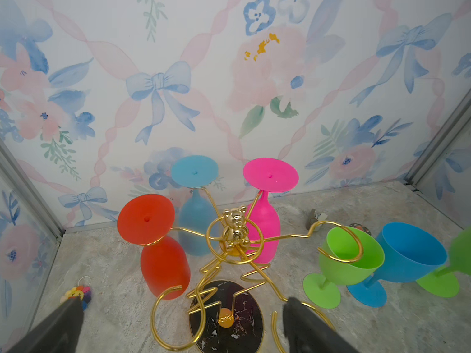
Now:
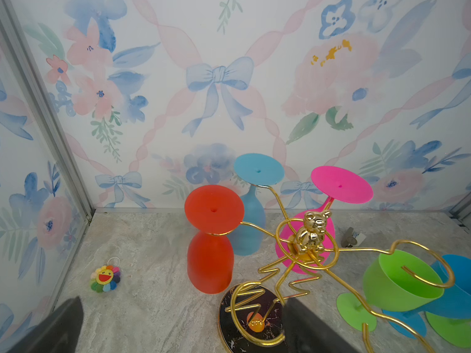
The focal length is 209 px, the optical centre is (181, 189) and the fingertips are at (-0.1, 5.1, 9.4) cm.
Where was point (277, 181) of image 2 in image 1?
[212, 180]
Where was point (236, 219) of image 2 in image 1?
[166, 226]
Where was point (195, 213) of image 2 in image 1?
[126, 227]
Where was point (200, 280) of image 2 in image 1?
[156, 288]
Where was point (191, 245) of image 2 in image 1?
[142, 255]
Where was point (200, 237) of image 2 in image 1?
[147, 247]
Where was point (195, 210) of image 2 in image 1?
[127, 223]
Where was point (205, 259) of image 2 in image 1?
[155, 268]
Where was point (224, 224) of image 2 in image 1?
[155, 233]
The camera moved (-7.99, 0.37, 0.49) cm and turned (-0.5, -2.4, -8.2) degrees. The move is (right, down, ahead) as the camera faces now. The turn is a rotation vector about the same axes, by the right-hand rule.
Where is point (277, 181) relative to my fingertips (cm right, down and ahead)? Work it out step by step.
In image 1: (212, 180)
Lens distortion: small
Corrected for the turn = (212, 180) rotated by (0.5, 2.4, 8.2) degrees = (222, 183)
Shift in x = 222 - 277 = -55 px
Pixels from centre = 222 - 181 = 41 px
Depth = (focal length * move right - pixels from centre * move ahead) / shift = (209 * (-7.99) - 41 * 0.49) / (-55) = (-1669.91 - 20.09) / (-55) = -1690 / (-55) = 30.7 cm
Right of the camera = (x - centre x) * depth / focal length = (277 - 181) * 30.7 / 209 = 14.1 cm
Down from the camera = (y - centre y) * depth / focal length = (181 - 189) * 30.7 / 209 = -1.2 cm
Offset = (right, down, depth) - fingertips = (14.1, -1.2, 30.7) - (-0.1, 5.1, 9.4) = (14.2, -6.3, 21.3) cm
Between the fingers? no
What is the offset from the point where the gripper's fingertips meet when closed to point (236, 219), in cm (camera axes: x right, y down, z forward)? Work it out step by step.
In image 1: (166, 226)
Lens distortion: small
Corrected for the turn = (166, 226) rotated by (0.5, 2.4, 8.2) degrees = (170, 222)
Shift in x = 170 - 236 = -66 px
Pixels from centre = 170 - 181 = -11 px
Depth = (focal length * move right - pixels from centre * move ahead) / shift = (209 * (-7.99) - (-11) * 0.49) / (-66) = (-1669.91 - (-5.39)) / (-66) = -1664.52 / (-66) = 25.2 cm
Right of the camera ~ 6.6 cm
Down from the camera ~ 3.4 cm
Offset = (right, down, depth) - fingertips = (6.6, 3.4, 25.2) - (-0.1, 5.1, 9.4) = (6.7, -1.7, 15.8) cm
Between the fingers? no
